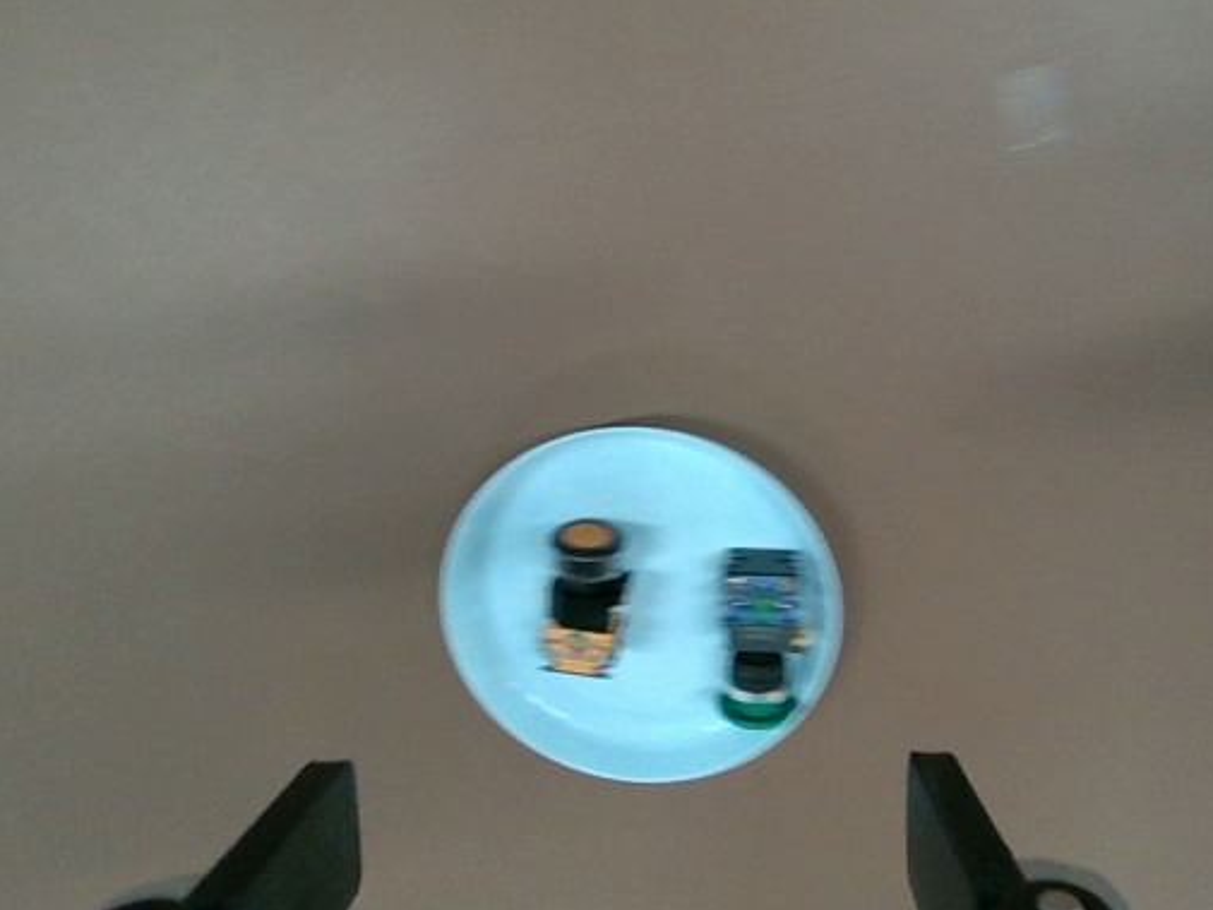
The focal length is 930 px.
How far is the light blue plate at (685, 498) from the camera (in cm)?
43.6
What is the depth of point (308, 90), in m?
0.39
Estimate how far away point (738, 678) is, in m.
0.43
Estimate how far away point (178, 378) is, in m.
0.43
